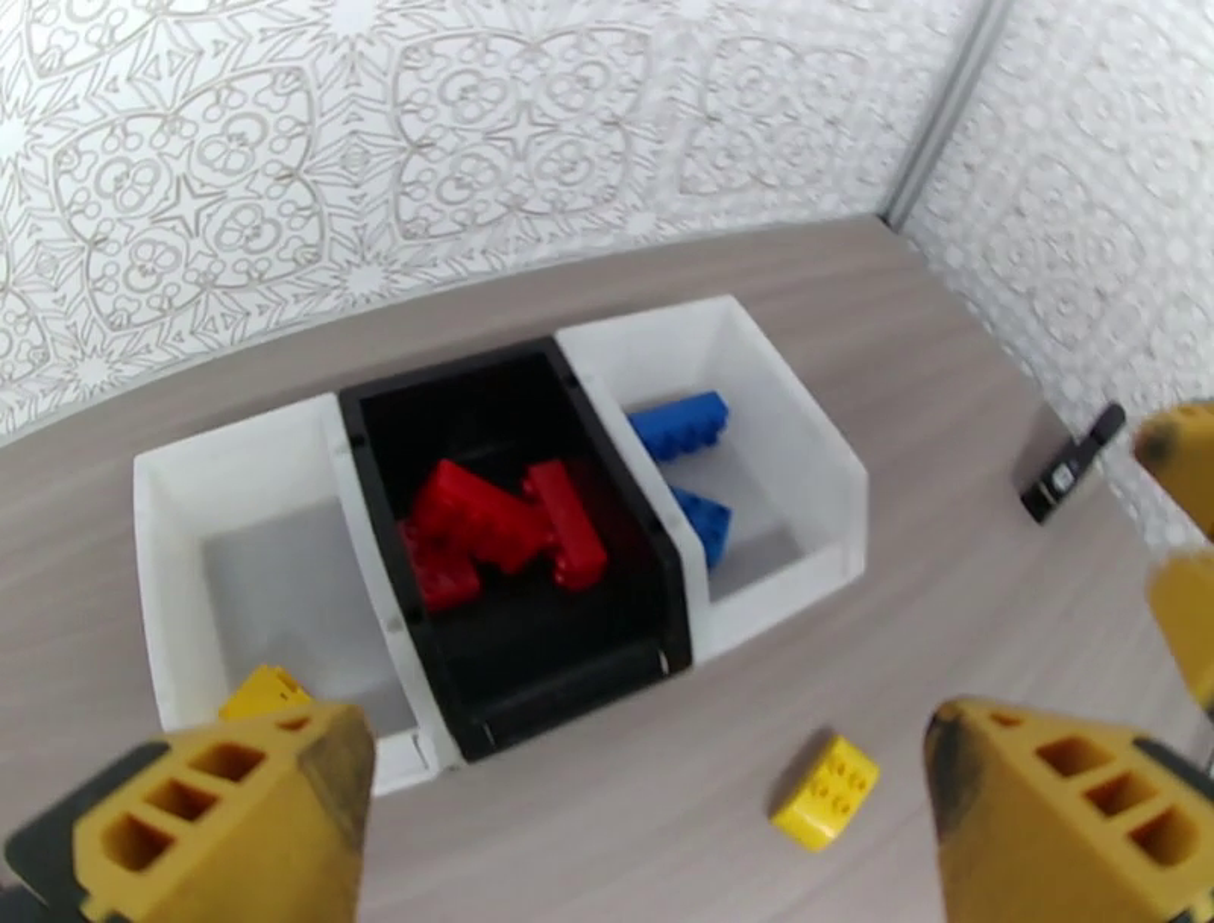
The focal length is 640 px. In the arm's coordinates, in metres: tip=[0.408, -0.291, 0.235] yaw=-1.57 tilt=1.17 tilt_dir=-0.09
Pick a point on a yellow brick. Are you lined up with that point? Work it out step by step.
Yellow brick: at (841, 781)
Going straight down, the gripper lands at: (545, 827)
Offset right in the image: about 0.149 m
Offset up in the image: about 0.020 m
Image right, in the arm's axes = (cos(yaw), sin(yaw)) = (cos(-1.57), sin(-1.57)) = (0.001, -1.000)
Image up, in the arm's axes = (-sin(yaw), cos(yaw)) = (1.000, 0.001)
Move = offset right * image right + offset up * image up = 0.149 * (0.001, -1.000) + 0.020 * (1.000, 0.001) = (0.020, -0.149) m
Target = tip + move = (0.408, -0.291) + (0.020, -0.149) = (0.428, -0.440) m
Distance to move = sqrt(0.020^2 + (-0.149)^2) = 0.150 m
Lined up (within 0.02 m)? 0.150 >= 0.02, so no
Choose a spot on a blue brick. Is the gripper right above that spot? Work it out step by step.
Blue brick: at (680, 427)
Going straight down, the gripper lands at: (545, 827)
Offset right in the image: about 0.061 m
Offset up in the image: about 0.222 m
Image right, in the arm's axes = (cos(yaw), sin(yaw)) = (cos(-1.57), sin(-1.57)) = (0.001, -1.000)
Image up, in the arm's axes = (-sin(yaw), cos(yaw)) = (1.000, 0.001)
Move = offset right * image right + offset up * image up = 0.061 * (0.001, -1.000) + 0.222 * (1.000, 0.001) = (0.222, -0.061) m
Target = tip + move = (0.408, -0.291) + (0.222, -0.061) = (0.630, -0.352) m
Distance to move = sqrt(0.222^2 + (-0.061)^2) = 0.230 m
Lined up (within 0.02 m)? 0.230 >= 0.02, so no
